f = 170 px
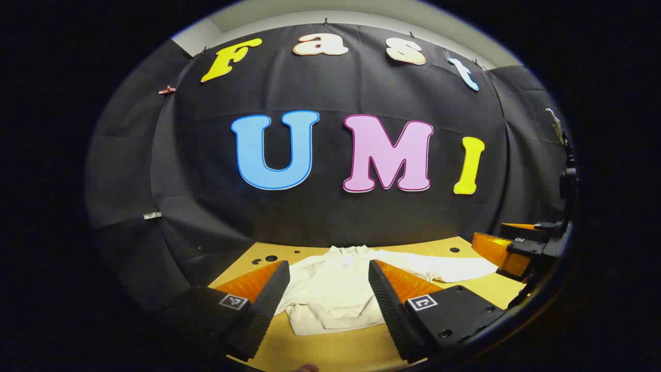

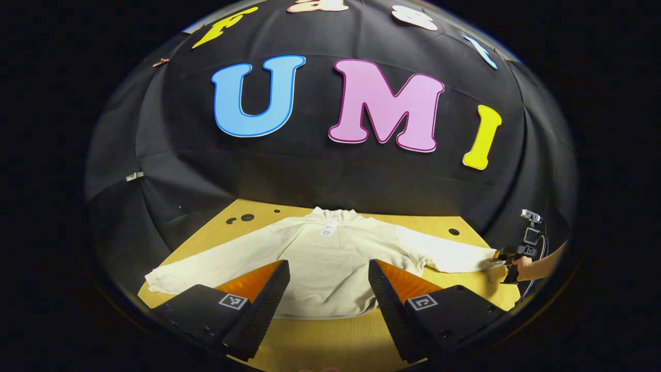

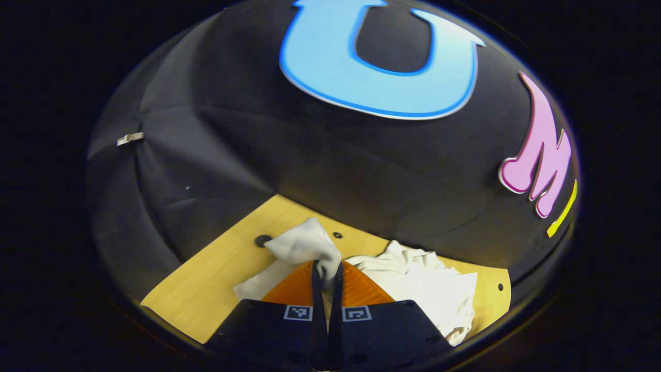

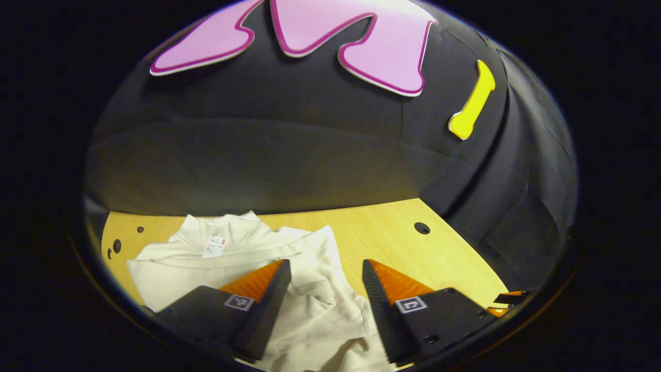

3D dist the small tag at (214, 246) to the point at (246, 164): 19.5 centimeters
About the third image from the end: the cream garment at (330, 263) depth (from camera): 40.0 centimeters
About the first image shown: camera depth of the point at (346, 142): 55.2 centimeters
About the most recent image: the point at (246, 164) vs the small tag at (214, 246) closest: the point at (246, 164)
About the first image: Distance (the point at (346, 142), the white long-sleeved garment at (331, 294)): 56.5 centimeters
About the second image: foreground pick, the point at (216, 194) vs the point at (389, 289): the point at (389, 289)
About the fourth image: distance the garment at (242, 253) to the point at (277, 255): 6.5 centimeters
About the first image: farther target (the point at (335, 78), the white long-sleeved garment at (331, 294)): the point at (335, 78)
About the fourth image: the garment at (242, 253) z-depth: 24.7 centimeters
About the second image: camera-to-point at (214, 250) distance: 38.9 centimeters
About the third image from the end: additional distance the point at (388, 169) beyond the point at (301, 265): 14.9 centimeters
